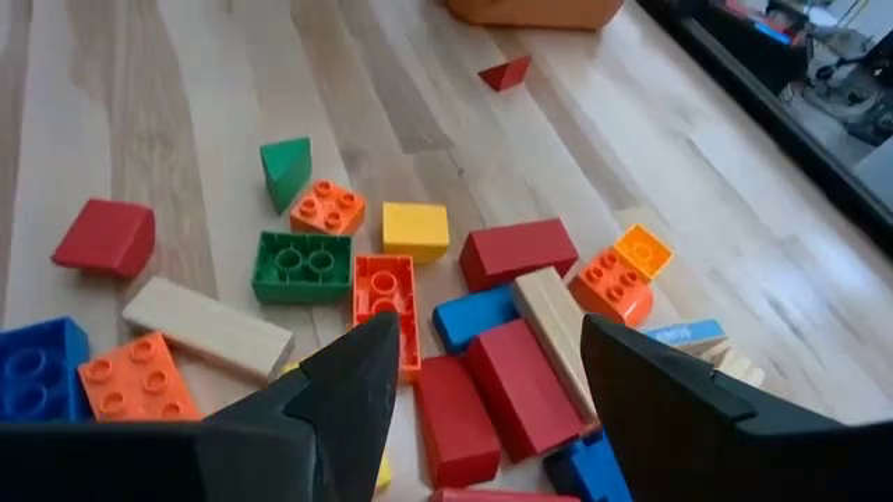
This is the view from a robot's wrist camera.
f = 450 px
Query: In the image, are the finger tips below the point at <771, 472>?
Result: no
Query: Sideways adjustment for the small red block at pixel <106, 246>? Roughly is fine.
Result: left by 0.18 m
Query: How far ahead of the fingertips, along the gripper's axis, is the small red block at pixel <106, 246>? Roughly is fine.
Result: 0.11 m
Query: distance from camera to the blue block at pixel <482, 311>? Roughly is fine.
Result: 0.25 m
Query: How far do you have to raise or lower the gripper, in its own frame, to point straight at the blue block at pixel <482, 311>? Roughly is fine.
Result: down by 0.06 m
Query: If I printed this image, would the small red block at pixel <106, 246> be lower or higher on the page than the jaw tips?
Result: higher
